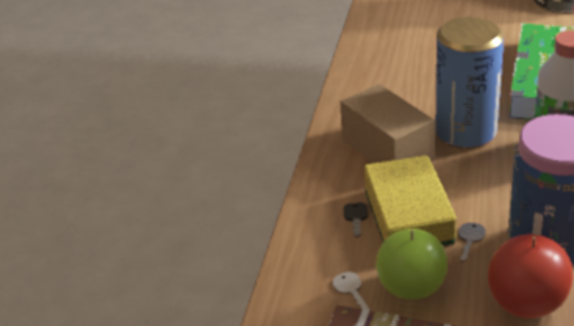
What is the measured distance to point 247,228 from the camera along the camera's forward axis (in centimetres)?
215.9

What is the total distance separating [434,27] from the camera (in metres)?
1.126

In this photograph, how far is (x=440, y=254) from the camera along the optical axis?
727mm

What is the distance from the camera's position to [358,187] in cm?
88.1

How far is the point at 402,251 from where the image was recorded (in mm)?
723

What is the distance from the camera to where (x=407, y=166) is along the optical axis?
847 millimetres
